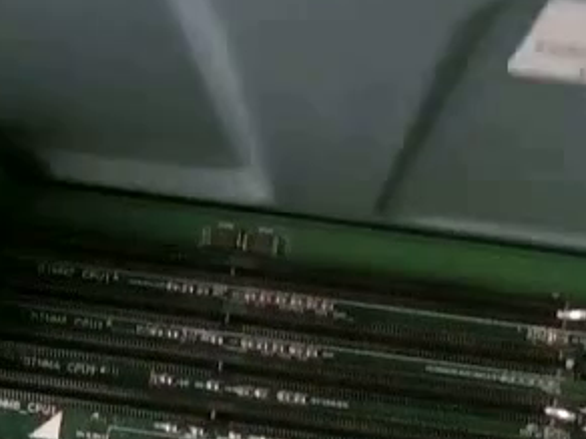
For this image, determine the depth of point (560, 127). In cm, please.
8.8 centimetres.
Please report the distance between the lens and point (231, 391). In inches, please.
6.6 inches.
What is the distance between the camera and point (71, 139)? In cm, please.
14.1 centimetres.
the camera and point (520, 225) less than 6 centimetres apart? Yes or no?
No.
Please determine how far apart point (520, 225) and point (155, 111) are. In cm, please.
7.4 centimetres.
